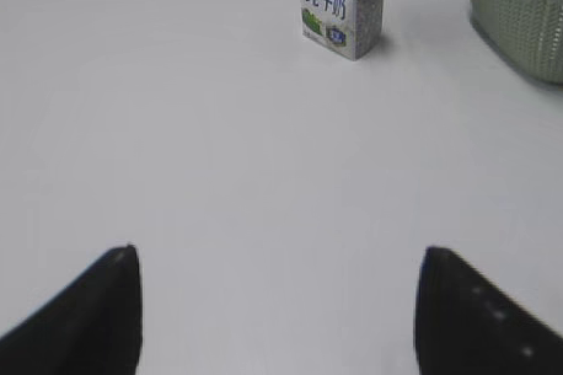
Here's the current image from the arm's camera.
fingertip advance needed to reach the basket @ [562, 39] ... 0.31 m
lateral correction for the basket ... right
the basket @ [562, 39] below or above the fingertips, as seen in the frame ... above
